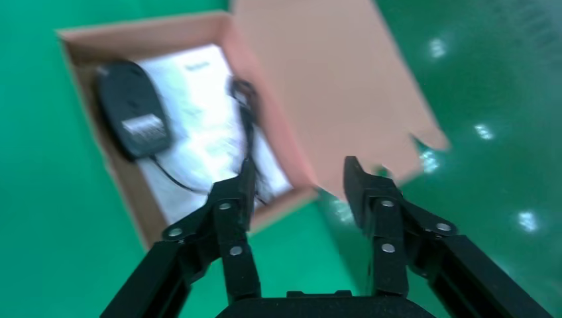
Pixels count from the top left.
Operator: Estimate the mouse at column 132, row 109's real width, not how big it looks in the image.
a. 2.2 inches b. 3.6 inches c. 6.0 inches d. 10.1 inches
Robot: a
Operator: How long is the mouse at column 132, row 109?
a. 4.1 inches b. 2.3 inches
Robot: a
